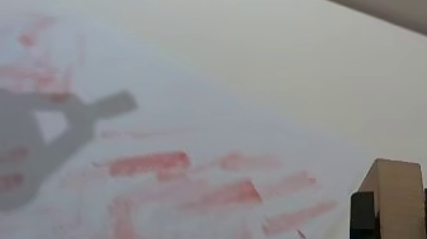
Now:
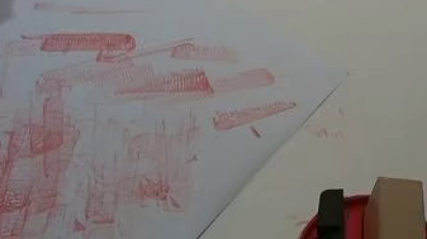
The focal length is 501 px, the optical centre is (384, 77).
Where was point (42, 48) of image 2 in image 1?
[111, 174]
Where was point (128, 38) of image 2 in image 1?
[182, 156]
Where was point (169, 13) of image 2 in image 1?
[216, 127]
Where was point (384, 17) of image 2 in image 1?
[409, 107]
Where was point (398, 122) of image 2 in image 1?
out of view
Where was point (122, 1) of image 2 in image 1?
[175, 121]
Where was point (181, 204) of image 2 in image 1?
out of view
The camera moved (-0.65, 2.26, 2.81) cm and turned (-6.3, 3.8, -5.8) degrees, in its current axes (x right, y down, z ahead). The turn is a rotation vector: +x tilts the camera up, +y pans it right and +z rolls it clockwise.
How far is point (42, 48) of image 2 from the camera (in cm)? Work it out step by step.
In image 1: (111, 174)
Lens distortion: small
Without the rotation = (111, 174) rotated by (6.3, -3.8, 5.8) degrees = (64, 90)
Shift in y = 90 − 48 = 42 px
Pixels from centre = 90 − 77 = 13 px
Depth = (focal length × move down − pixels from centre × move ahead) / shift = (501 × 2.26 − 13 × 2.81) / 42 = (1132.26 − 36.53) / 42 = 1095.73 / 42 = 26.1 cm
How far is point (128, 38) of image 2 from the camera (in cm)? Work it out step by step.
In image 1: (182, 156)
Lens distortion: small
Without the rotation = (182, 156) rotated by (6.3, -3.8, 5.8) degrees = (140, 79)
Shift in y = 79 − 38 = 41 px
Pixels from centre = 79 − 77 = 2 px
Depth = (focal length × move down − pixels from centre × move ahead) / shift = (501 × 2.26 − 2 × 2.81) / 41 = (1132.26 − 5.62) / 41 = 1126.64 / 41 = 27.5 cm
